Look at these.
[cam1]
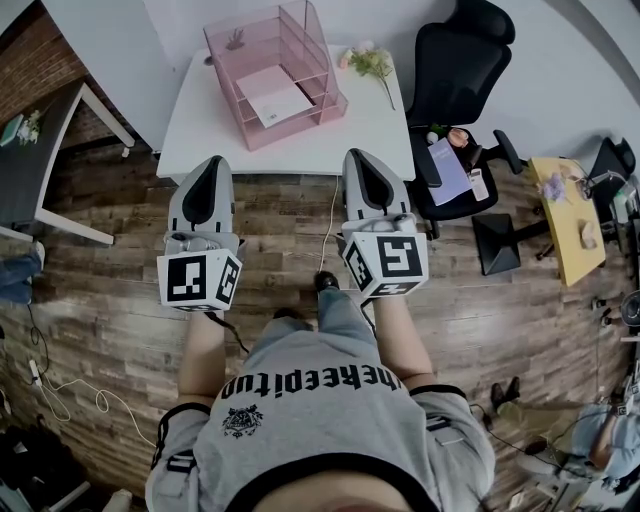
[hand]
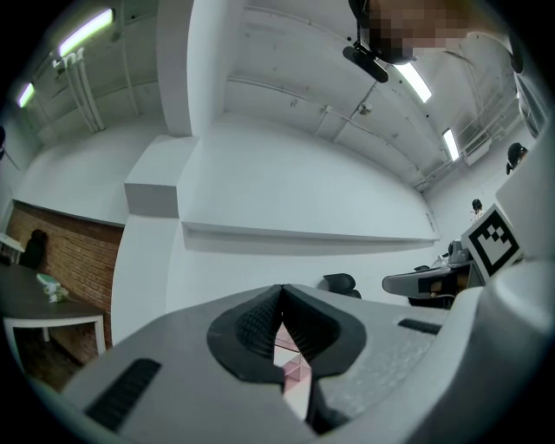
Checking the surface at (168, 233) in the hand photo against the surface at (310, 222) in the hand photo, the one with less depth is the surface at (168, 233) in the hand photo.
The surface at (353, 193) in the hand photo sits 1.41 m from the camera.
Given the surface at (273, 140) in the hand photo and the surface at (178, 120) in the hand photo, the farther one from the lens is the surface at (273, 140) in the hand photo.
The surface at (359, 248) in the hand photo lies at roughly 1.27 m from the camera.
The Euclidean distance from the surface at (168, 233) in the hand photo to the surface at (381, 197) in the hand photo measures 2.43 m.
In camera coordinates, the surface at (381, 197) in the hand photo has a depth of 1.63 m.
